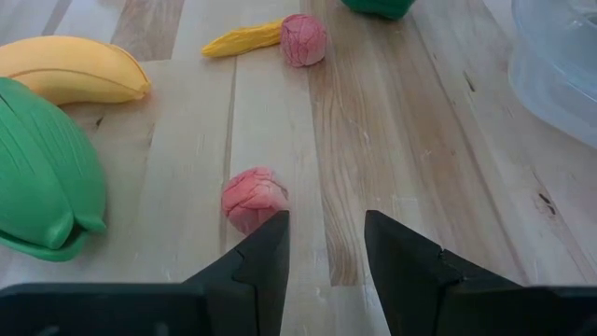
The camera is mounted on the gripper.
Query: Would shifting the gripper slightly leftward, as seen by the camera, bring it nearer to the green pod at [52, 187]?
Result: Yes.
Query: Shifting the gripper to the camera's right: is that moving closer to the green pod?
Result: No.
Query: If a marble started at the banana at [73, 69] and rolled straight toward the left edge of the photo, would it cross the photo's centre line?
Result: No.
